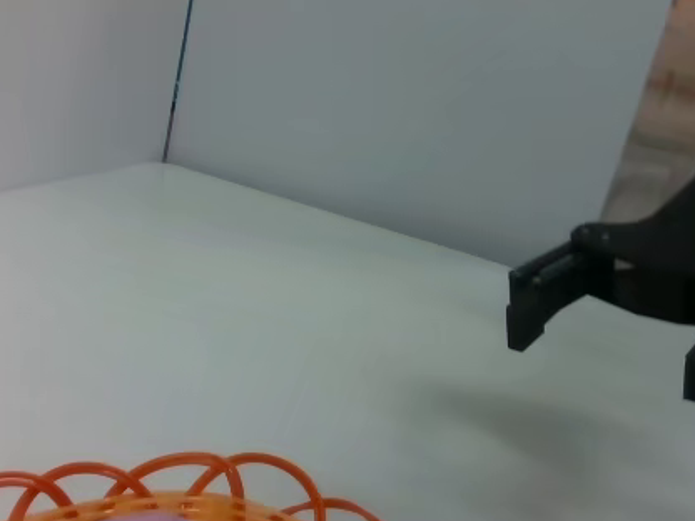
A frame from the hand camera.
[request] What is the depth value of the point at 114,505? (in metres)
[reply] 0.292 m
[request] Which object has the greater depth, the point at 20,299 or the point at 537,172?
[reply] The point at 537,172
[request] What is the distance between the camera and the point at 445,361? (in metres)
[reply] 0.576 m
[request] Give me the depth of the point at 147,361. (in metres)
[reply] 0.487 m
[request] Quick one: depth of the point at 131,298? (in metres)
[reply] 0.562 m
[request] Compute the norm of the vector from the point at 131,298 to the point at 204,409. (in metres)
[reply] 0.132 m
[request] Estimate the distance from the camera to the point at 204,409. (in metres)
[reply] 0.452 m
